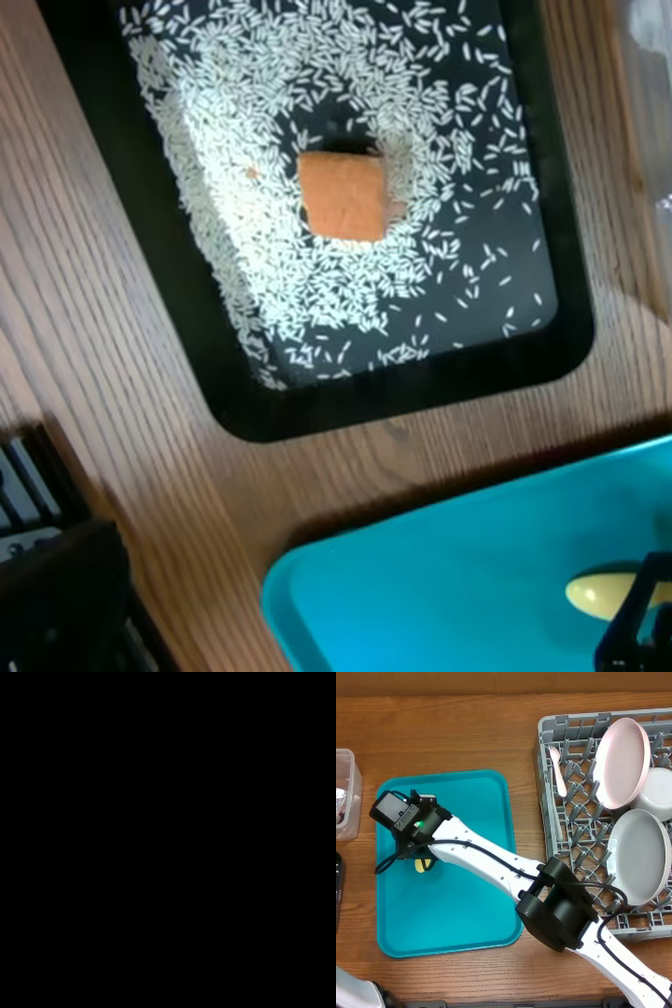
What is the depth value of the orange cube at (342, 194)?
about 270 mm

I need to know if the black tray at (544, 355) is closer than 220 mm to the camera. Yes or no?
no

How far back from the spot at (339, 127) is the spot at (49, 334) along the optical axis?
about 70 mm

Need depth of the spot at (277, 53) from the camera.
about 275 mm

